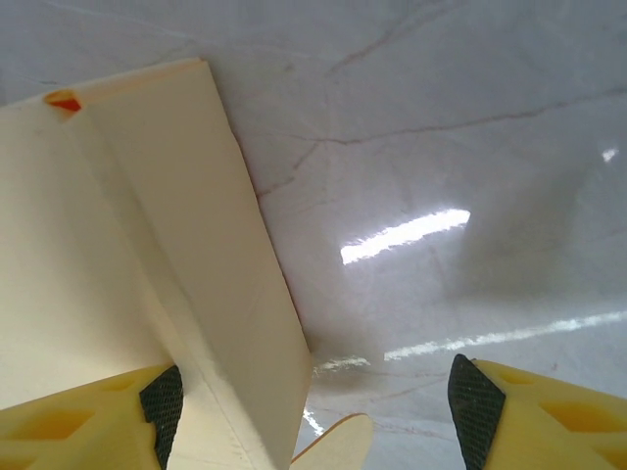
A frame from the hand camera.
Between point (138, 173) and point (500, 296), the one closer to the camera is point (138, 173).
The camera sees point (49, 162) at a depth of 64 mm.
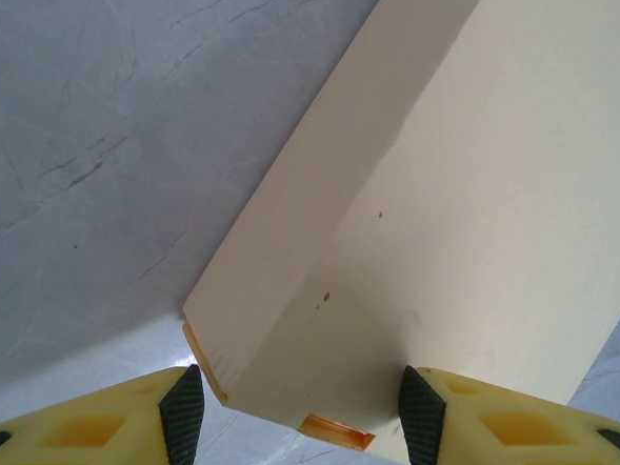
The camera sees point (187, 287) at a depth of 109 mm.
